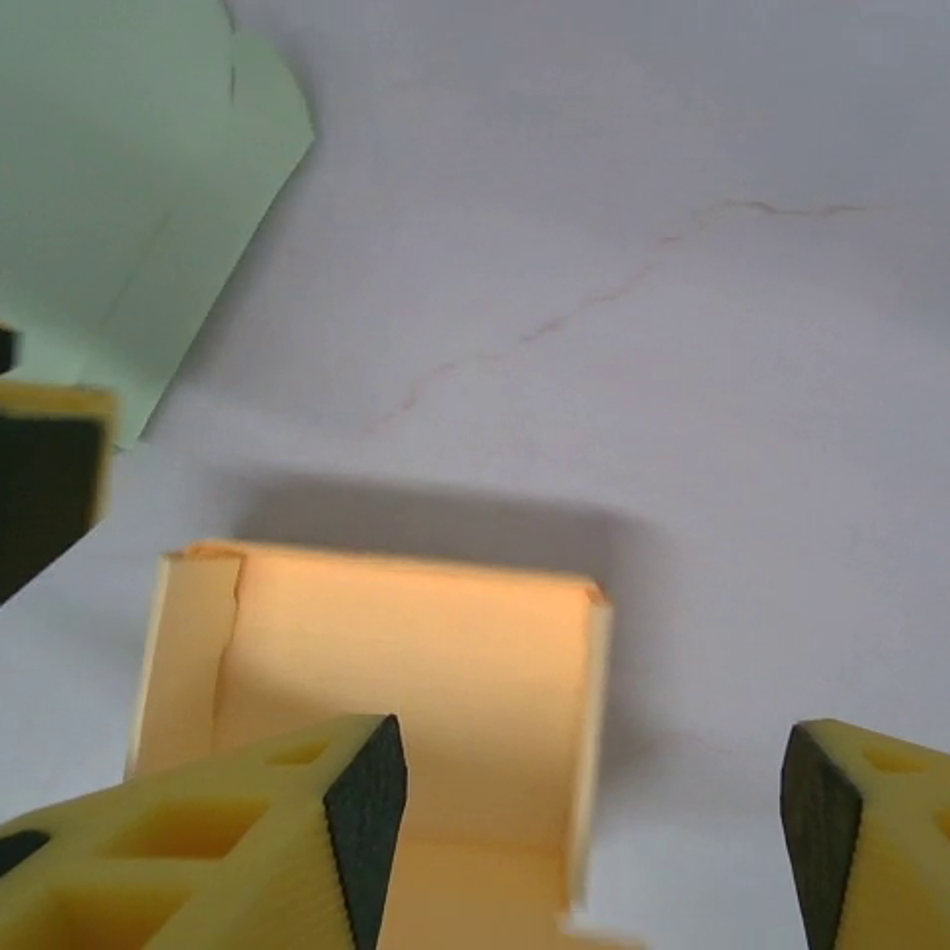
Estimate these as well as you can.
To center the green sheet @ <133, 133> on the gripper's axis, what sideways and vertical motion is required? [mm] left: 189 / up: 55
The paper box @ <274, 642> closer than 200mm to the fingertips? No.
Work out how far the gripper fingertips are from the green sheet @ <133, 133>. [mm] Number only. 338
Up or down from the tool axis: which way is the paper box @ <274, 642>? down
